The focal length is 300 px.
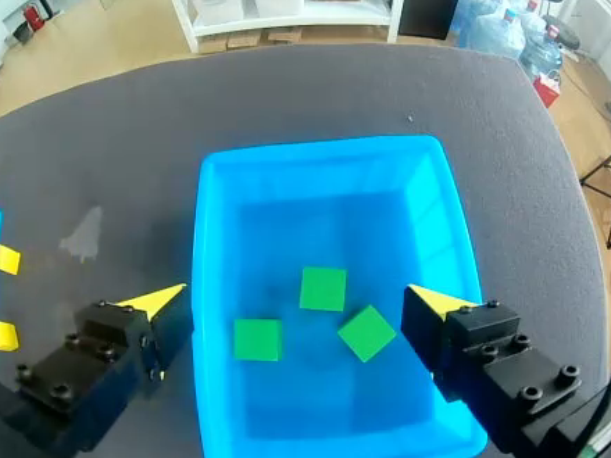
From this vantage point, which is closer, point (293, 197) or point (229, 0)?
point (293, 197)

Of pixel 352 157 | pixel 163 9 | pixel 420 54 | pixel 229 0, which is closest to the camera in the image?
pixel 352 157

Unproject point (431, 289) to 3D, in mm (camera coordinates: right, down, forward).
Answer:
(94, 48, 205)

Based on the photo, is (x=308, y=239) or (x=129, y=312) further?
(x=308, y=239)

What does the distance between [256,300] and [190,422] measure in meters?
0.130

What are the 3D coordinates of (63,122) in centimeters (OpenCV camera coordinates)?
(-38.0, -14.7, 31.8)

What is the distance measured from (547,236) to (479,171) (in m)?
0.106

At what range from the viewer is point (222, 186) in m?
0.211

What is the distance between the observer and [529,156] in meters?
0.255

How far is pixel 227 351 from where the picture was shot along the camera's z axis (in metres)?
0.194

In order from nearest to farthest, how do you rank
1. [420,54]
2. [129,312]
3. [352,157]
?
1. [129,312]
2. [352,157]
3. [420,54]

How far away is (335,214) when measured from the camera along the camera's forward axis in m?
0.244

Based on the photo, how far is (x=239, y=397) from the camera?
0.660ft

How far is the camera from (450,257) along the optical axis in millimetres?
176

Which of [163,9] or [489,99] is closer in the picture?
[489,99]

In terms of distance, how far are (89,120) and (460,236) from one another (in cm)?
45.6

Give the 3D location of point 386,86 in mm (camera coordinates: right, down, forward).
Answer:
(92, -158, 292)

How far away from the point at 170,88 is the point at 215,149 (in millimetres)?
132

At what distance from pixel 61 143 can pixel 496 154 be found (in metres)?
0.564

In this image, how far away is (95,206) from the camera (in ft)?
0.879

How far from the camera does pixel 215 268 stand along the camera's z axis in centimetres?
19.5

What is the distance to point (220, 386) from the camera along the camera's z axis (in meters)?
0.170

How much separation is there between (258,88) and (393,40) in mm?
1379
